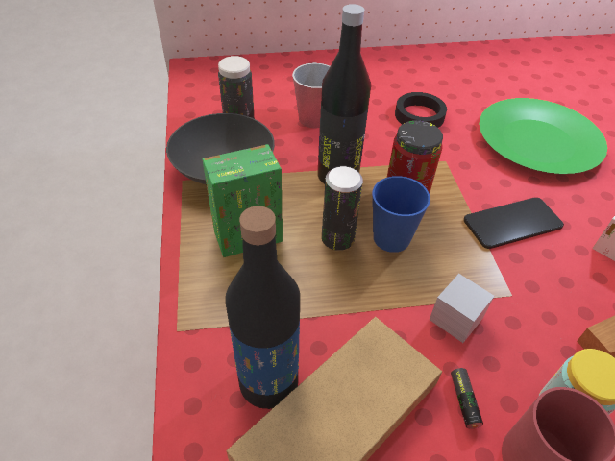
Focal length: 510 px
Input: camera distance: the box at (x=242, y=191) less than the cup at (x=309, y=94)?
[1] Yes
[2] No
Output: 1
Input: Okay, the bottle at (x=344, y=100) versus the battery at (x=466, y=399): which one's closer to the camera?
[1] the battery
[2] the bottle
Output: 1
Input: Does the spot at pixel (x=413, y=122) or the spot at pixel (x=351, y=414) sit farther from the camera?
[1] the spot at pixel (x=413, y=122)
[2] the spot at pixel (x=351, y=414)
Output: 1
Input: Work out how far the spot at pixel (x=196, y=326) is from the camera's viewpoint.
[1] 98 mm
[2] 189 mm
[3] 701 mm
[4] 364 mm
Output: 3
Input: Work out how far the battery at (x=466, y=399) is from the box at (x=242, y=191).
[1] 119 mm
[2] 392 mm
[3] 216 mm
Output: 2
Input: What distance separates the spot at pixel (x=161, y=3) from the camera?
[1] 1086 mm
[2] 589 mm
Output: 1
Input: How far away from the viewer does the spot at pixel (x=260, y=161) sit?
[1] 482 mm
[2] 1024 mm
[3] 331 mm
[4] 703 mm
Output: 4
